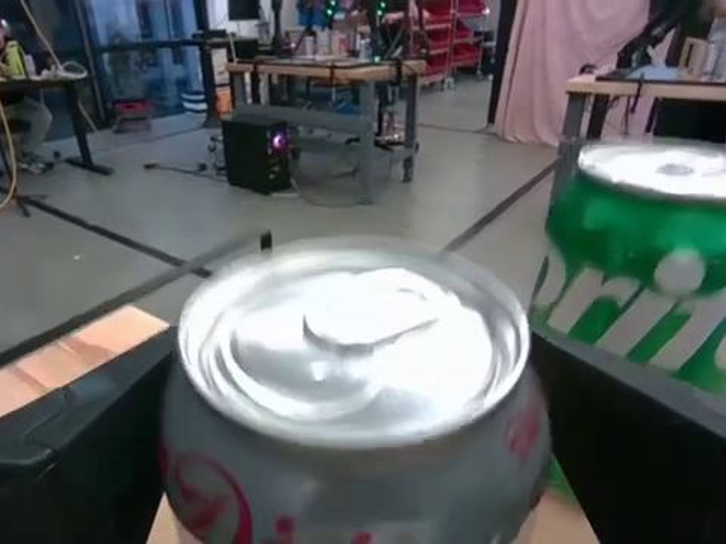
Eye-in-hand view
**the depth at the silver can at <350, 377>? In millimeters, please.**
75

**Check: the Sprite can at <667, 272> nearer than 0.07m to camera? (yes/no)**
No

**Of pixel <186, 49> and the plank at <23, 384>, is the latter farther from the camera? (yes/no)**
No

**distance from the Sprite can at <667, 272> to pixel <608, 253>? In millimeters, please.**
15

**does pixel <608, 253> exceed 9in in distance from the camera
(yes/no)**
No

